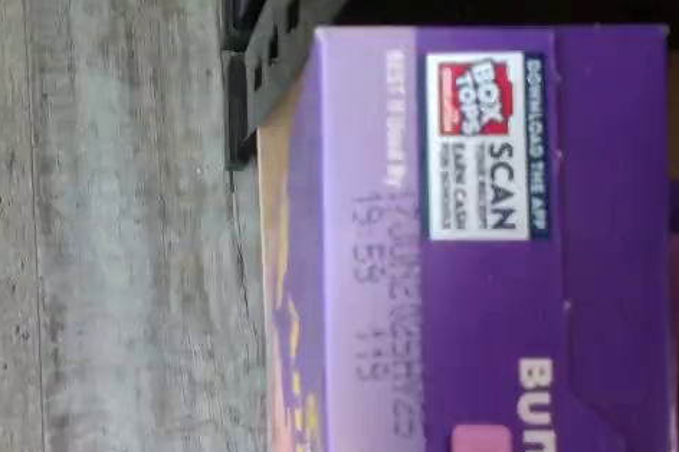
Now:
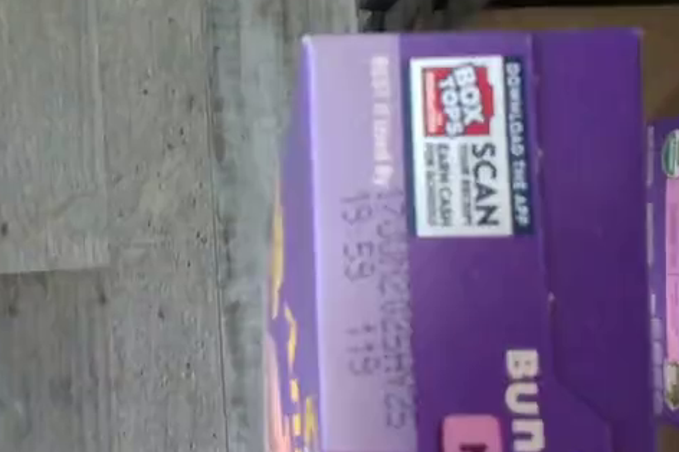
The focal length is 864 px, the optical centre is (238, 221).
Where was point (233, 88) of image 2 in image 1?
[66, 145]
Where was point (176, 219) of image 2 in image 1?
out of view
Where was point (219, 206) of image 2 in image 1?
[45, 292]
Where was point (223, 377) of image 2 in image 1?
out of view
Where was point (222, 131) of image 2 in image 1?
[51, 198]
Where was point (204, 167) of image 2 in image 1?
[28, 243]
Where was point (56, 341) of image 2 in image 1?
out of view
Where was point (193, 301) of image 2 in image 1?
[10, 413]
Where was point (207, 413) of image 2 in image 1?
out of view
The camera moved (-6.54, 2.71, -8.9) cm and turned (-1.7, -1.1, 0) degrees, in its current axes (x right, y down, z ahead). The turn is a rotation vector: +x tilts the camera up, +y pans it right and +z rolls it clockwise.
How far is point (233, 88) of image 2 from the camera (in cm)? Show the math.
Match in image 1: (66, 145)
Lens distortion: small
Corrected for the turn = (66, 145) rotated by (1.7, 1.1, 0) degrees = (83, 119)
Parallax in x = 83 - 233 = -150 px
Pixels from centre = 83 - 238 = -155 px
Depth = (focal length * move right - pixels from centre * move ahead) / parallax = (864 * (-6.54) - (-155) * (-8.9)) / (-150) = (-5650.56 - 1379.5) / (-150) = -7030.06 / (-150) = 46.9 cm
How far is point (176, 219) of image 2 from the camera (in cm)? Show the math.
Match in image 1: out of view, so can't triangulate
Estimated depth ≈ 46.1 cm
